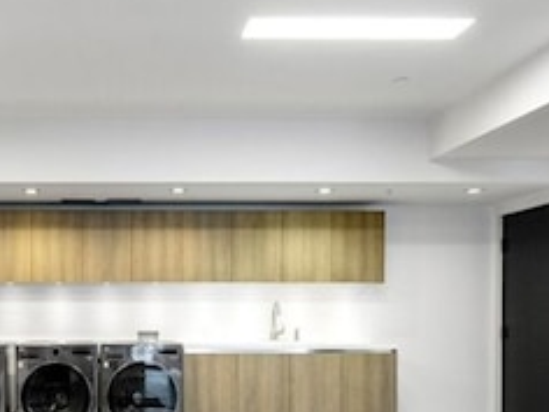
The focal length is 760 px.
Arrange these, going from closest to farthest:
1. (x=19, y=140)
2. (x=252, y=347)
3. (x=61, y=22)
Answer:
(x=61, y=22), (x=19, y=140), (x=252, y=347)

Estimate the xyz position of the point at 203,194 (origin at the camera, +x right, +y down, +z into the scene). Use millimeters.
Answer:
(-600, -93, 6452)

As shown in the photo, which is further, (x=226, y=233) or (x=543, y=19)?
(x=226, y=233)

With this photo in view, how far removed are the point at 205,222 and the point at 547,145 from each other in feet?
8.58

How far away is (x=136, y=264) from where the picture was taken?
21.6 ft

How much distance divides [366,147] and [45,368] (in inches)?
121

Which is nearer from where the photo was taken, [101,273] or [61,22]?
[61,22]

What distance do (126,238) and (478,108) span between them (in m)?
2.89

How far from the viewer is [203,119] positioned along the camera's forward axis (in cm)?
596

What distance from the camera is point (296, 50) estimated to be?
4.53 metres

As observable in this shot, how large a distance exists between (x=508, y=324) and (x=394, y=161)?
92.8 inches

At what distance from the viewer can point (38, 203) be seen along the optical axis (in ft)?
21.3

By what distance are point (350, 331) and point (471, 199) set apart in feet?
5.23

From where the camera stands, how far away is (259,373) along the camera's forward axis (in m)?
6.51

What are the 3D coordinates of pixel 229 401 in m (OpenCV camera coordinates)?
(-0.37, 1.66, 6.41)

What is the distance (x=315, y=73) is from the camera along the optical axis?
197 inches

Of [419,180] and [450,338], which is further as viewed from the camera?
[450,338]

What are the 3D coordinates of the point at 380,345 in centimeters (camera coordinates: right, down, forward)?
(95, 132, 742)

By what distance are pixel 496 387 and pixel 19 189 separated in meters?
4.82

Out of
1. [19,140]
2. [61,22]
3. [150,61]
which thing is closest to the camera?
[61,22]

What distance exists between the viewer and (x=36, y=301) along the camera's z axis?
22.2 feet

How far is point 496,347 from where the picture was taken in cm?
775

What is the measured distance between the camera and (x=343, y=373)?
6.68 metres
